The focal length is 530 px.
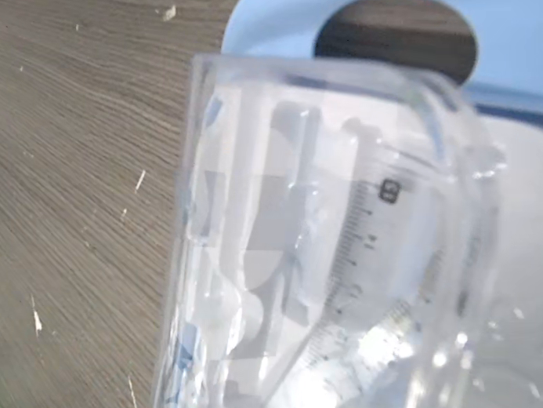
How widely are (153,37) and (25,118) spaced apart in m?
0.137

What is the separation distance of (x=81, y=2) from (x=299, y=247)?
0.182 metres

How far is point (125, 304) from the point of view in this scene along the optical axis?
0.217 meters

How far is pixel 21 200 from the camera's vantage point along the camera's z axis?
0.305 metres

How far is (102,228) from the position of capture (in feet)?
0.756

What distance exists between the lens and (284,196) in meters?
0.110

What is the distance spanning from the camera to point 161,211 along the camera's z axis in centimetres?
19.4

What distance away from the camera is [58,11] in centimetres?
25.3

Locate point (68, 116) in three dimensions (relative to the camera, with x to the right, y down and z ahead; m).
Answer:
(-0.097, -0.039, 0.251)

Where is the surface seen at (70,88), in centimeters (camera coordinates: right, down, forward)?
(-9.5, -5.0, 24.7)

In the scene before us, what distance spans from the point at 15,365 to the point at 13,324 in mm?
24

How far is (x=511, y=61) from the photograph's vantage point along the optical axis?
8.8cm

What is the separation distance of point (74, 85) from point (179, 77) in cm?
8.7

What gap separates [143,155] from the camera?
0.202 m

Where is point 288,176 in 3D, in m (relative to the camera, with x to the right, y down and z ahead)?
(0.003, -0.005, 0.109)

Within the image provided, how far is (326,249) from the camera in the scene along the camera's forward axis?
102mm
